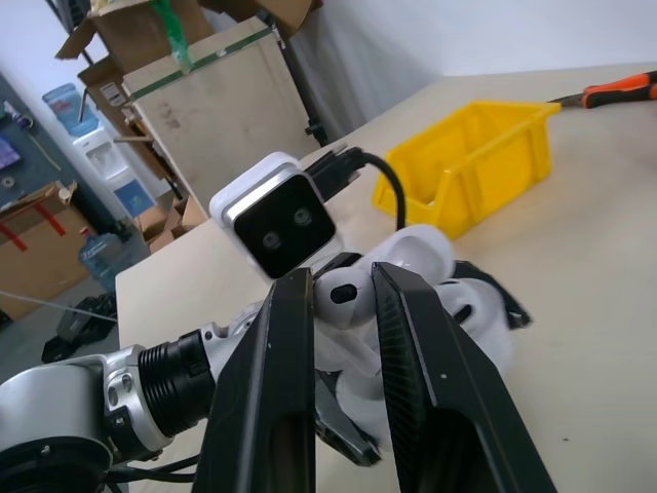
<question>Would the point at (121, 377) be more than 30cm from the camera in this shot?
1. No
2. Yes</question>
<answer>1</answer>
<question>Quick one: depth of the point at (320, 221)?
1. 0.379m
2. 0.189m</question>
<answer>2</answer>
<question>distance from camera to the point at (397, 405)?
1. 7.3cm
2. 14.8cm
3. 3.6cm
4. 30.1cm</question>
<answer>1</answer>
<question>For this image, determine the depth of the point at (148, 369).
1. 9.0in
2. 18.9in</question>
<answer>1</answer>
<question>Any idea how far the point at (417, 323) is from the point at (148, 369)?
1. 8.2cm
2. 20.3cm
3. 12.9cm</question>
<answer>2</answer>
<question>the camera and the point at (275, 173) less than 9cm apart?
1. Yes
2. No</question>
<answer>2</answer>
